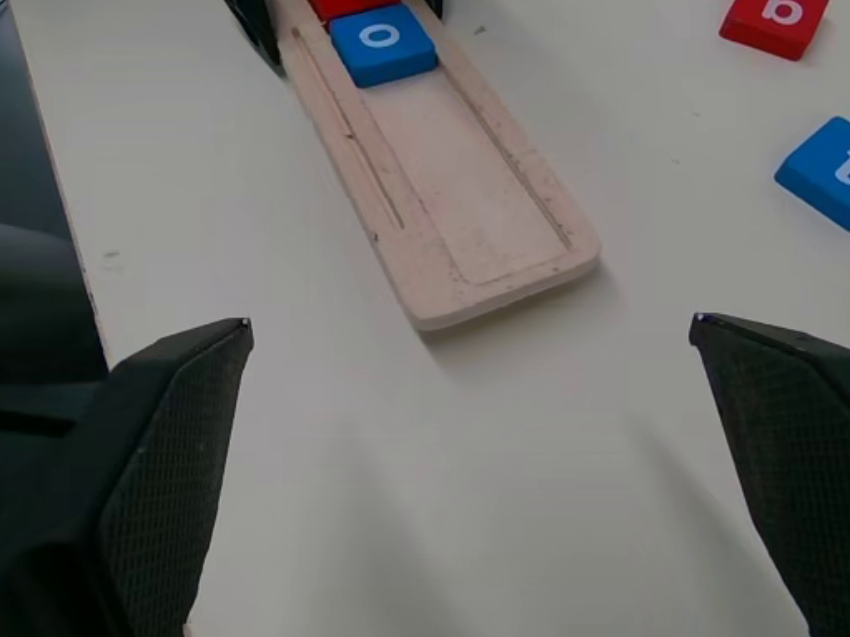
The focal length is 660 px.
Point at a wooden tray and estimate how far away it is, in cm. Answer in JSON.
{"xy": [473, 227], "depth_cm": 20.7}
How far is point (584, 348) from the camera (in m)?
0.197
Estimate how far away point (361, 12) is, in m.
0.252
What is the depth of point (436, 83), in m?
0.241
